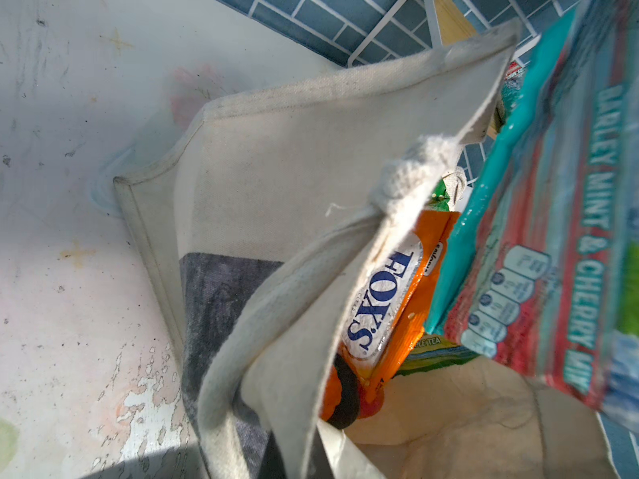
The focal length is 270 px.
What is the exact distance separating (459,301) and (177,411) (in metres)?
0.261

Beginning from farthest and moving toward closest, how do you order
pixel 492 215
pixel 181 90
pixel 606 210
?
pixel 181 90 → pixel 492 215 → pixel 606 210

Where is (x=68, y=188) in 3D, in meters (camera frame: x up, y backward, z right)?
(0.044, -0.225, -0.228)

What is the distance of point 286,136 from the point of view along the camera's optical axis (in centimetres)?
12.8

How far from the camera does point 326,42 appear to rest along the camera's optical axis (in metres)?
0.532

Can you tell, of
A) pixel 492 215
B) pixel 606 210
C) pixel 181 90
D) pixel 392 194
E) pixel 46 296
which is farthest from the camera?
pixel 181 90

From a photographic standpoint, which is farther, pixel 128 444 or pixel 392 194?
pixel 128 444

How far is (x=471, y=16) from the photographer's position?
561 mm

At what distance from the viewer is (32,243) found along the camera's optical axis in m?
0.199

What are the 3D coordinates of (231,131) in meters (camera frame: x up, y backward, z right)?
(0.053, -0.144, -0.048)

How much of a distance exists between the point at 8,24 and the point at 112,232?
19.4cm

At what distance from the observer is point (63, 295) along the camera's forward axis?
203 mm

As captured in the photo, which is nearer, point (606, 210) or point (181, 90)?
point (606, 210)

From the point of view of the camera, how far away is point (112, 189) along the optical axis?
0.809 ft

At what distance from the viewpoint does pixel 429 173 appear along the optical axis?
0.070 metres

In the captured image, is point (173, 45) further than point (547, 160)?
Yes

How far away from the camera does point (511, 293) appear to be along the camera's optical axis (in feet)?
0.334

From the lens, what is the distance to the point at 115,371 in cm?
21.2

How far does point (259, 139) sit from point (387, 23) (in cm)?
52.1

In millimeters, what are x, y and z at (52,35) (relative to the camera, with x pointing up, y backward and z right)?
(185, -249, -258)

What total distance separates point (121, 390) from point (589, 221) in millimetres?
313

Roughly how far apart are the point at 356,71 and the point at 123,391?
0.925ft

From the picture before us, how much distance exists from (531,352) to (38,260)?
1.051ft
